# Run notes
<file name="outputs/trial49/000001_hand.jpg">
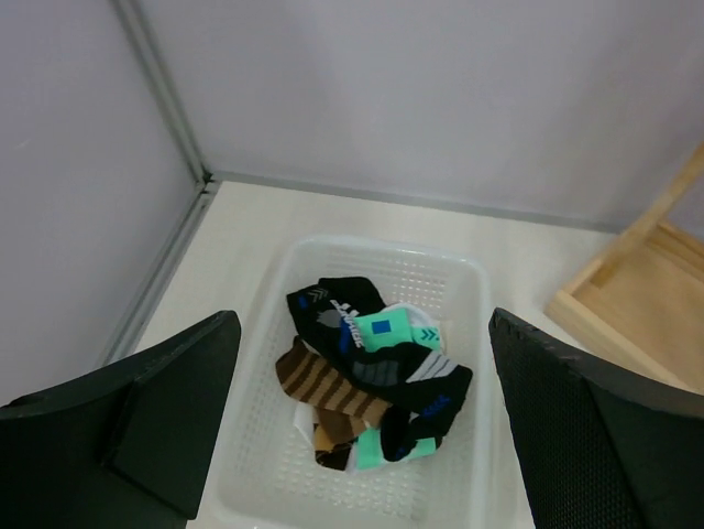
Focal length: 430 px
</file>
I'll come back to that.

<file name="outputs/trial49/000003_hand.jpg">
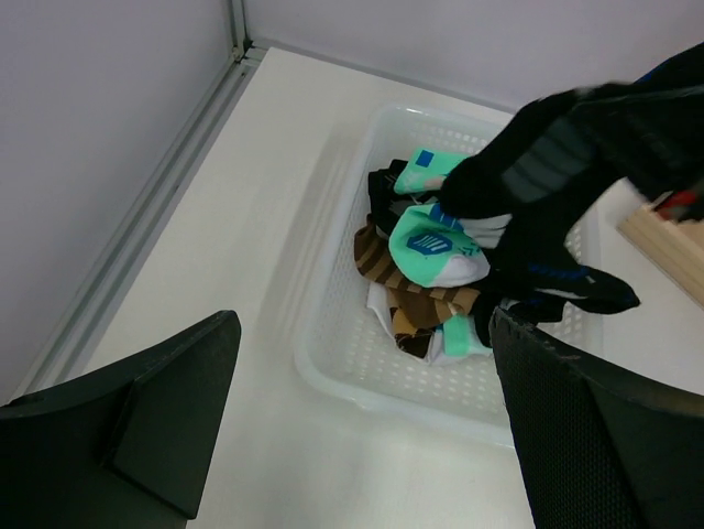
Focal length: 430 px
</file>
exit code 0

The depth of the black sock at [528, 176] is 0.303 meters.
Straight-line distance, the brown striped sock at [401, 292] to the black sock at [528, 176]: 0.191 meters.
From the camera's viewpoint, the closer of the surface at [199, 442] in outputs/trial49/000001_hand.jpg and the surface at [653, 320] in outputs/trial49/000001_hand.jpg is the surface at [199, 442] in outputs/trial49/000001_hand.jpg.
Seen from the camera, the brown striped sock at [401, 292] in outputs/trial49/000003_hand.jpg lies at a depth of 0.454 meters.
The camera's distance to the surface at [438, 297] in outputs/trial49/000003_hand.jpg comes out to 0.436 meters.
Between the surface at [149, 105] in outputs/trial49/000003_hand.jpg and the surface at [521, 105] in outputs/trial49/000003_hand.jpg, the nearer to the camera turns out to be the surface at [149, 105] in outputs/trial49/000003_hand.jpg.
